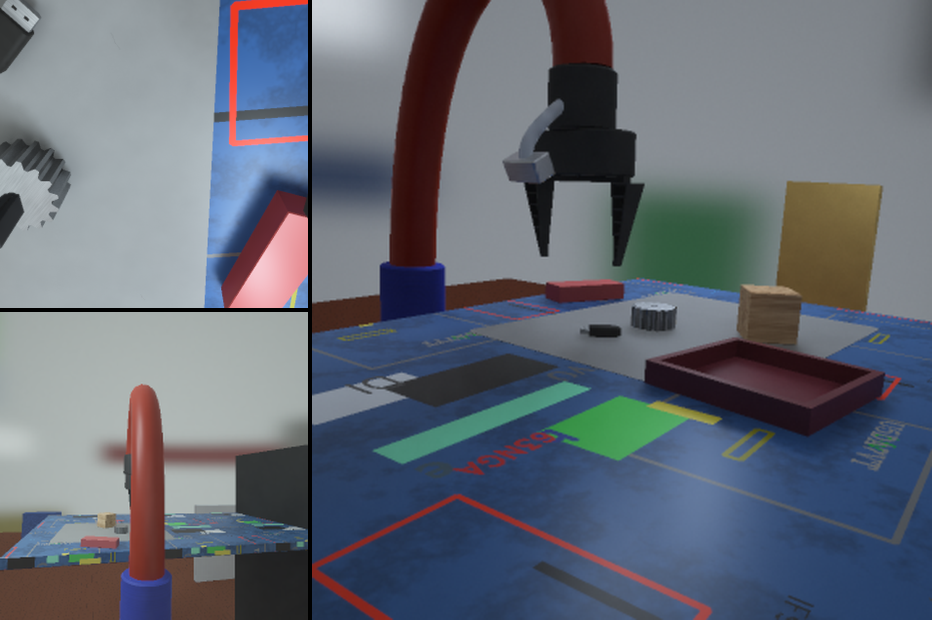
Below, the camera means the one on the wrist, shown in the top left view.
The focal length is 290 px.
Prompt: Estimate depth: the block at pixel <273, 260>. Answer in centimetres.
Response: around 18.3 centimetres

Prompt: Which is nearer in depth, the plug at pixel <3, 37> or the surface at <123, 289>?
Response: the plug at pixel <3, 37>

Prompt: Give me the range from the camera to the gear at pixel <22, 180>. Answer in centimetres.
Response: around 15.9 centimetres

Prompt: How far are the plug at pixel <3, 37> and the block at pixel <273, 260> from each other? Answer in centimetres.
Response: around 19.3 centimetres

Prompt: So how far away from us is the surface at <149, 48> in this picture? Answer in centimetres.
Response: around 14.2 centimetres

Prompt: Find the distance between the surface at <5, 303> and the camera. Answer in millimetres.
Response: around 252 millimetres

